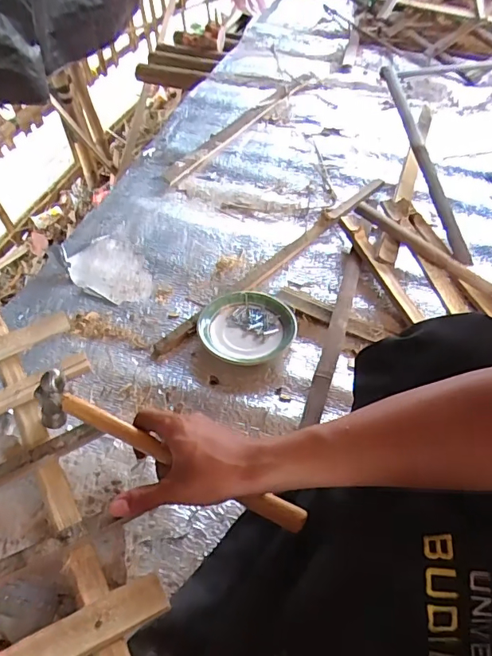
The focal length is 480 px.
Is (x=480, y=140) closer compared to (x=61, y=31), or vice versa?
(x=480, y=140)

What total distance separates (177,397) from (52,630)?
0.295m

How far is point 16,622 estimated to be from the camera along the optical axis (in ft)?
1.481

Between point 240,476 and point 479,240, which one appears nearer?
point 240,476

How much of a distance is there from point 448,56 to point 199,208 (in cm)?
77.6

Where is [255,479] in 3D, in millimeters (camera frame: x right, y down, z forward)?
(7, 119, 379)

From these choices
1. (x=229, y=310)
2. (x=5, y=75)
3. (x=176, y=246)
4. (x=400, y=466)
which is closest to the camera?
(x=400, y=466)

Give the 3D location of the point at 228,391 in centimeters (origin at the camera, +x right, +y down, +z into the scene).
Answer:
(-2.3, 8.1, 61.6)

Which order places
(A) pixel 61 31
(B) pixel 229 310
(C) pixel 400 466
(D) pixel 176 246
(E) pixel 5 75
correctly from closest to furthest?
(C) pixel 400 466, (B) pixel 229 310, (D) pixel 176 246, (E) pixel 5 75, (A) pixel 61 31

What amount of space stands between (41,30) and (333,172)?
2.575ft

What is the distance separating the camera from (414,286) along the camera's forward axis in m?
0.727

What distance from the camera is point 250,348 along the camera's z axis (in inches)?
25.75

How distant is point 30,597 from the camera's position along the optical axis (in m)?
0.464

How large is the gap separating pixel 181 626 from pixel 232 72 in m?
1.130

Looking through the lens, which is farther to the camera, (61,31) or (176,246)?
(61,31)

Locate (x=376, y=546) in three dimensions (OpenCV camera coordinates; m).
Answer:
(0.103, 0.174, 0.383)

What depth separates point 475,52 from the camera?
3.884 feet

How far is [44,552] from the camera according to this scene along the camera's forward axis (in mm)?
386

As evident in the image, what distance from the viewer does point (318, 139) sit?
3.141 ft

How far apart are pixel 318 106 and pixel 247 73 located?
23.5 centimetres

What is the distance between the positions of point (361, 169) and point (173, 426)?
2.227 feet

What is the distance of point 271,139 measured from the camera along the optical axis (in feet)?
3.149

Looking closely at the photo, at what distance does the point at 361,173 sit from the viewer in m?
0.894
